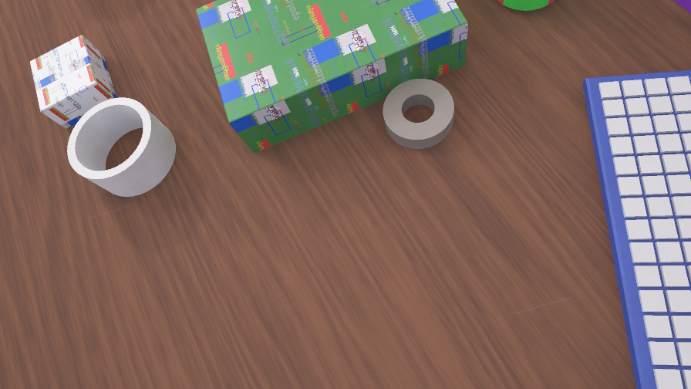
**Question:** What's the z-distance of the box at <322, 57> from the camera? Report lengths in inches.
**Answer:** About 17 inches

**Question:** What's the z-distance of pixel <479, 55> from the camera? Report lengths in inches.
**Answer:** About 19 inches

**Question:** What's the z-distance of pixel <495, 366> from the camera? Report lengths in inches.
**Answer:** About 15 inches

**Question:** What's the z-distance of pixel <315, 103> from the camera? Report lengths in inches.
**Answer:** About 18 inches

